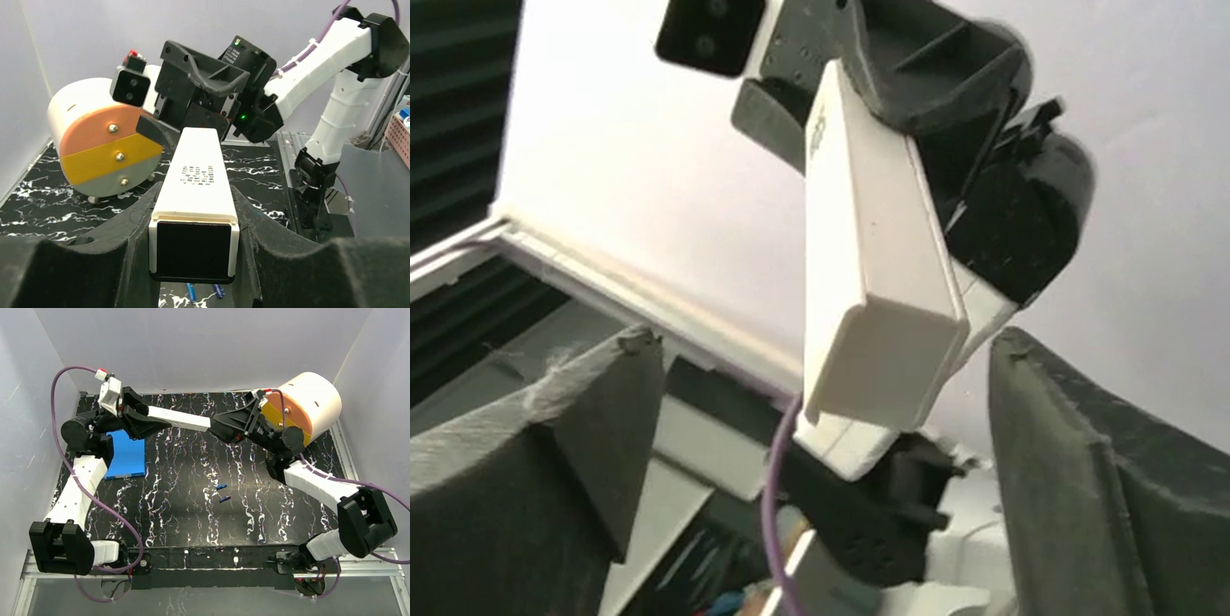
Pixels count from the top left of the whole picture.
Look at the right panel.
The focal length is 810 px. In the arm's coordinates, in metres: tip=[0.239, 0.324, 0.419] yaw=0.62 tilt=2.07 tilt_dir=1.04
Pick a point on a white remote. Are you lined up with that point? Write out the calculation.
White remote: pixel (876, 270)
Spot straight below the gripper: (828, 350)
Error right in the picture ≈ 0.018 m
Error up in the picture ≈ 0.001 m
Picture right, in the arm's axes = (cos(yaw), sin(yaw)) = (cos(0.62), sin(0.62)) = (0.814, 0.581)
Picture up, in the arm's axes = (-sin(yaw), cos(yaw)) = (-0.581, 0.814)
Move = error right × picture right + error up × picture up = 0.018 × (0.814, 0.581) + 0.001 × (-0.581, 0.814) = (0.014, 0.011) m
Goal = tip + move = (0.239, 0.324) + (0.014, 0.011) = (0.253, 0.335) m
Distance to move = √(0.014² + 0.011²) = 0.018 m
Lined up (within 0.02 m)? 0.018 < 0.02, so yes
